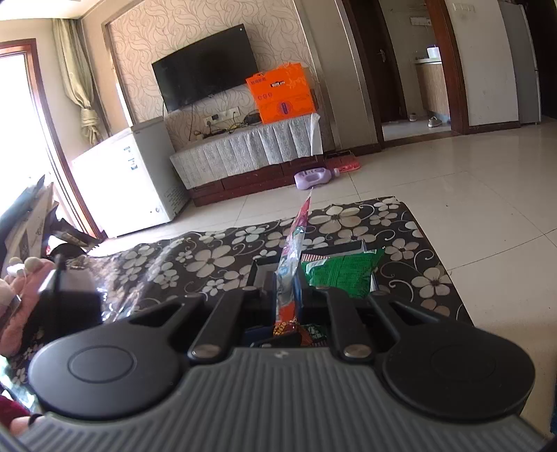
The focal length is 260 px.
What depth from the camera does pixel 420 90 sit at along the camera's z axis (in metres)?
2.84

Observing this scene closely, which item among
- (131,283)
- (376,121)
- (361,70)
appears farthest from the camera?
(376,121)

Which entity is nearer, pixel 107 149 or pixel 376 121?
pixel 107 149

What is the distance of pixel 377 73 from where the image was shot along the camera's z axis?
9.341ft

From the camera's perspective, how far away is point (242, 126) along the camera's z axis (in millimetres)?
2053

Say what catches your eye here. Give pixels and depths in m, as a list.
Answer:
- box (257, 271): 0.388 m

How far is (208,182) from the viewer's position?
2.01m

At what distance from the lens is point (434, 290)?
280mm

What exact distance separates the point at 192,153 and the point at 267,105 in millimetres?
693

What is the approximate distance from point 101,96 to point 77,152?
2.084 feet

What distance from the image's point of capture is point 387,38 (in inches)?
100.69

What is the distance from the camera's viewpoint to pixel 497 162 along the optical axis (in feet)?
4.49

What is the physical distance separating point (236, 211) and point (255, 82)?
0.92m

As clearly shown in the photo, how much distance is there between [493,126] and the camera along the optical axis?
6.167 ft

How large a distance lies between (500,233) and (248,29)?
2.25m

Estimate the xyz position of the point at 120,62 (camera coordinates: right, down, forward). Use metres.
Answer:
(-1.600, -1.499, 1.851)

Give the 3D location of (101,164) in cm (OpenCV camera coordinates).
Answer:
(-150.0, -40.6, 173.7)
